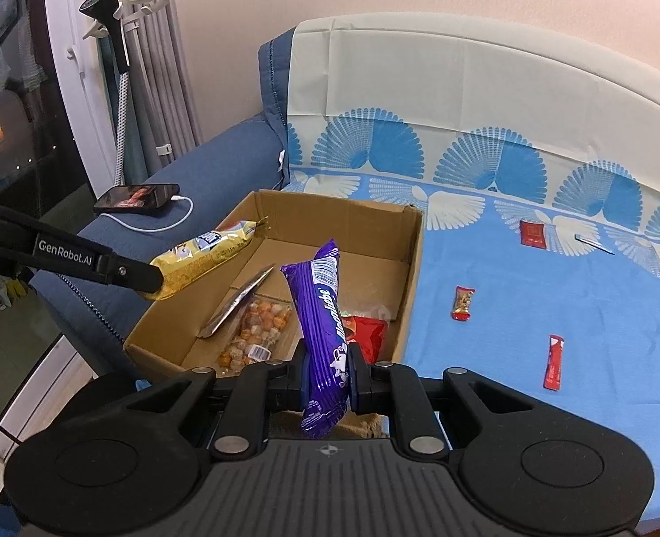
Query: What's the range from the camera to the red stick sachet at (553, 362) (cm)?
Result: 38.4 cm
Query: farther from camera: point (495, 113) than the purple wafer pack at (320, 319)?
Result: yes
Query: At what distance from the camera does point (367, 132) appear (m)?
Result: 0.721 m
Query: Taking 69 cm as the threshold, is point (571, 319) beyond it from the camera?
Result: no
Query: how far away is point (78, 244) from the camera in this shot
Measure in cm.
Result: 11.5 cm
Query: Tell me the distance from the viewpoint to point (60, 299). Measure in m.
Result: 0.332 m
